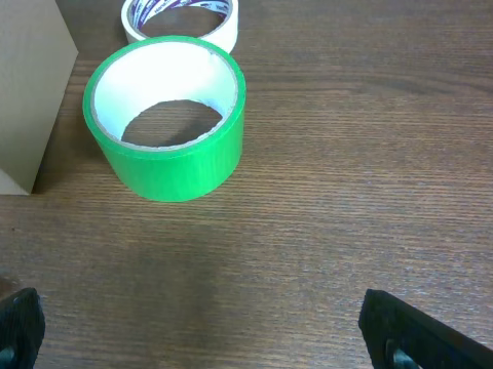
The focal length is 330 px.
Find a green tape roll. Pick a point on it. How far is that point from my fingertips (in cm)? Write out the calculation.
Where the fingertips would meet: at (203, 305), depth ~ 9.5 cm
Green tape roll: at (169, 68), depth ~ 21.8 cm
Ahead = object depth - fingertip depth = 21.8 - 9.5 = 12.3 cm
Right of the fingertips ~ -2.2 cm
Down from the fingertips ~ -11.0 cm
Total distance = sqrt(ahead**2 + right**2 + down**2) = sqrt(12.3**2 + (-2.2)**2 + (-11.0)**2) = 16.6 cm
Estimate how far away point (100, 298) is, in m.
0.180
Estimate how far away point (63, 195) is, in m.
0.212
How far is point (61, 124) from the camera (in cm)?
23.9
